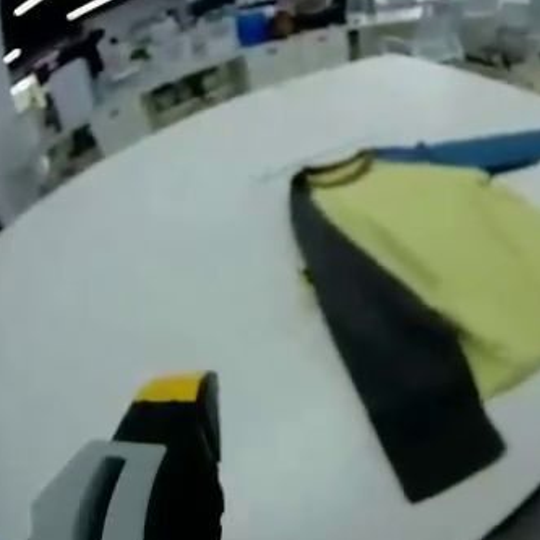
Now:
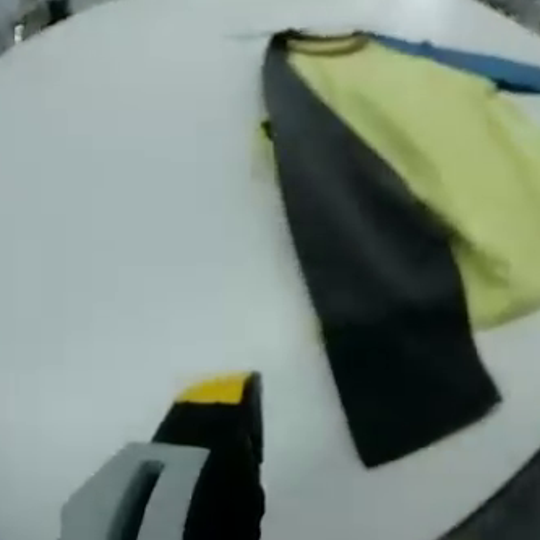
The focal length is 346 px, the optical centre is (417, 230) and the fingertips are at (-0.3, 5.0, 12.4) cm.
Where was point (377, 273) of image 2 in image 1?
[403, 375]
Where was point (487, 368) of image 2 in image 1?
[495, 426]
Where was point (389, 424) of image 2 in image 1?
[425, 471]
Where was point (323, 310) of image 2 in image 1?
[370, 407]
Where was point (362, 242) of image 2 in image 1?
[390, 354]
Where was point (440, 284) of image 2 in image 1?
[451, 374]
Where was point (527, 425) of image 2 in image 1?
[531, 464]
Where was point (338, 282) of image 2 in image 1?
[378, 391]
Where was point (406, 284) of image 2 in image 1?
[426, 379]
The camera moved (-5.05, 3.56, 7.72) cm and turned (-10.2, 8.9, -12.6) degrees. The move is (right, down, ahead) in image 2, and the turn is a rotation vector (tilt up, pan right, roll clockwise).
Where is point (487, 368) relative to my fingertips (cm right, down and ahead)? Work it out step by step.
Same point in image 1: (495, 426)
Lens distortion: large, but it mostly cancels out here
Without the rotation = (495, 426) rotated by (10.2, -8.9, 12.6) degrees = (403, 355)
Disparity in x = 403 - 487 = -84 px
Pixels from centre = 403 - 417 = -14 px
Depth = (focal length * move right - pixels from centre * move ahead) / disparity = (346 * (-5.05) - (-14) * 7.72) / (-84) = (-1747.3 - (-108.08)) / (-84) = -1639.22 / (-84) = 19.5 cm
Right of the camera ~ 4.2 cm
Down from the camera ~ 8.4 cm
Offset = (right, down, depth) - fingertips = (4.2, 8.4, 19.5) - (-0.3, 5.0, 12.4) = (4.5, 3.4, 7.1) cm
Between the fingers? no
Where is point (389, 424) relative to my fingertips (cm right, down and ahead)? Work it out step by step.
Same point in image 1: (425, 471)
Lens distortion: too large to triangulate
Depth ~ 15.9 cm
Right of the camera ~ -1.5 cm
Down from the camera ~ 10.1 cm
Offset = (right, down, depth) - fingertips = (-1.5, 10.1, 15.9) - (-0.3, 5.0, 12.4) = (-1.2, 5.1, 3.5) cm
Between the fingers? no
